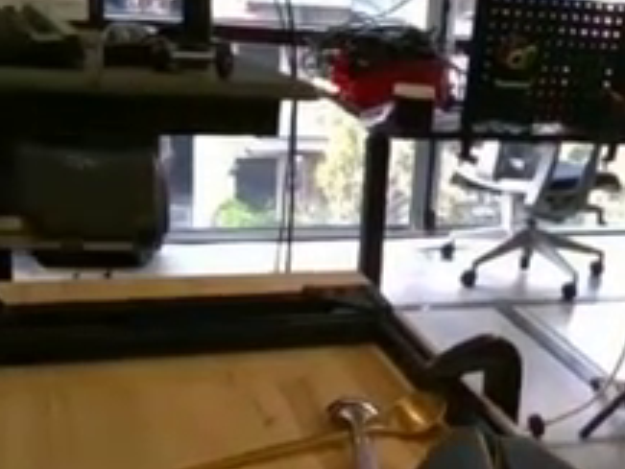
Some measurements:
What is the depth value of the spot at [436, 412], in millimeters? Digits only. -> 604
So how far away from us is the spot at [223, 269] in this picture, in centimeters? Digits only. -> 341.2
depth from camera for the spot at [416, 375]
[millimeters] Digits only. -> 667
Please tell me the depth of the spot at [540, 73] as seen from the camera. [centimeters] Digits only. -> 236.8
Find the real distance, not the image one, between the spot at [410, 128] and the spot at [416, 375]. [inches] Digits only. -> 72.3
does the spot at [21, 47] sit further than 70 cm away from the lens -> Yes
